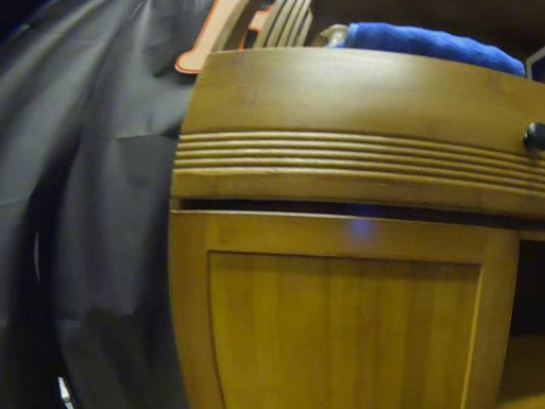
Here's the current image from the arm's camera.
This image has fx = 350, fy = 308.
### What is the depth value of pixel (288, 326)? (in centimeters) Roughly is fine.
I'd say 23 cm.

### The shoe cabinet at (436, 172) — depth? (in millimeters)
I'd say 217 mm.

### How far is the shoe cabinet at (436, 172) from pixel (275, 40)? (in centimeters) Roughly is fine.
Roughly 38 cm in a straight line.

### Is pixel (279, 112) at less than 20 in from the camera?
Yes.

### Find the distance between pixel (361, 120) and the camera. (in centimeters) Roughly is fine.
It's about 23 cm away.

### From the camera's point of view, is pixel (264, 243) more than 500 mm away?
No.

